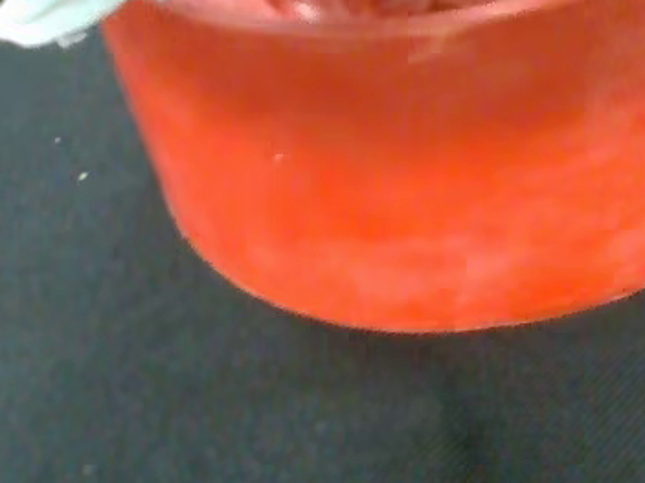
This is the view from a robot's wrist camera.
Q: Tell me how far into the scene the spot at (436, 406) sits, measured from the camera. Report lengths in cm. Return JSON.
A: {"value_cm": 14.2}
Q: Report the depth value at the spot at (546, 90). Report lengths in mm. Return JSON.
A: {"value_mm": 121}
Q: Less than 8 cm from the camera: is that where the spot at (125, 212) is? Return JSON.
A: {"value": false}
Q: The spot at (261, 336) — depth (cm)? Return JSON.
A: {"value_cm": 15.3}
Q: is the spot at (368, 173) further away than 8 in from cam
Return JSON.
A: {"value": false}
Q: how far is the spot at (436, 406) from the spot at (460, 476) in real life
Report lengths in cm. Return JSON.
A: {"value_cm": 1.0}
